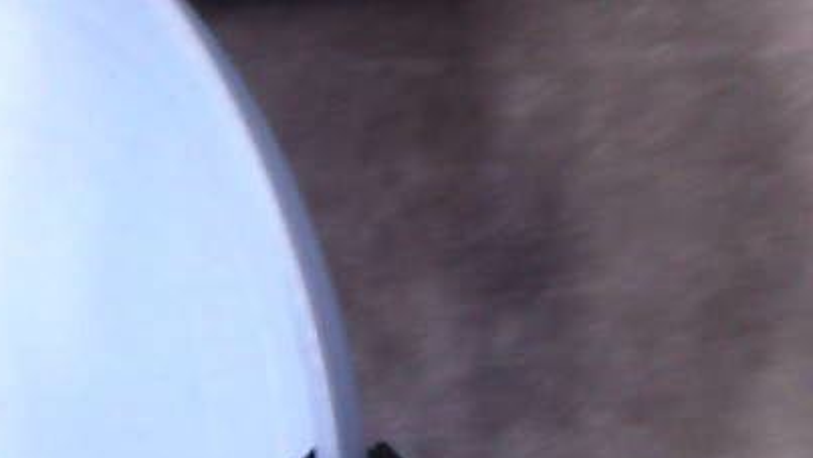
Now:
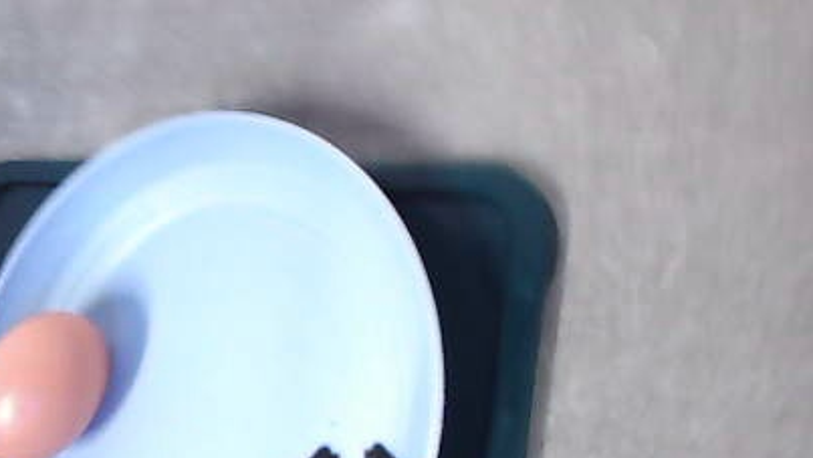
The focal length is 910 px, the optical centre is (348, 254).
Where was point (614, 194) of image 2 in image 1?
out of view
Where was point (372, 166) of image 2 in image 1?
out of view
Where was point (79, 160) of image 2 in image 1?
out of view
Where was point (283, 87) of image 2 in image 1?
out of view
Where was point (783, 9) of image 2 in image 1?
out of view
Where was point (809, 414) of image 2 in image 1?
out of view
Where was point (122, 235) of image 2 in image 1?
out of view
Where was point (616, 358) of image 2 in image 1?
out of view
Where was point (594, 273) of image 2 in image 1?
out of view
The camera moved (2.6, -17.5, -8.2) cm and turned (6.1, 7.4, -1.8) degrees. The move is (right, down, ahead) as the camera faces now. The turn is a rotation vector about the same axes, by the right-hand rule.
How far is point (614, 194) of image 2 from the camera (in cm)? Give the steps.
Match in image 1: out of view, so can't triangulate
Estimated depth ≈ 28.3 cm
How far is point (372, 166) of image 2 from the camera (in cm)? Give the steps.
Match in image 1: out of view, so can't triangulate
Estimated depth ≈ 32.0 cm
